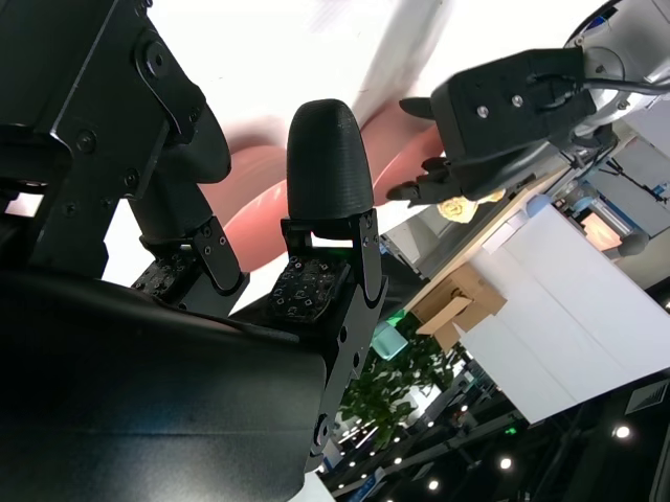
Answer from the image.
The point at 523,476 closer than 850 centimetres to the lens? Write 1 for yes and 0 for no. 1
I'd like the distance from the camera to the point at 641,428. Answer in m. It's about 3.09 metres away.
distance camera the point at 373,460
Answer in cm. Its depth is about 456 centimetres.
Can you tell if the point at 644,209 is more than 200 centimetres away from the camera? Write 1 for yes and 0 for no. 1
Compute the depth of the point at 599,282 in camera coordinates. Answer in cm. Somewhere near 189 centimetres.
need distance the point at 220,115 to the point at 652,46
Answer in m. Estimated: 0.28 metres.
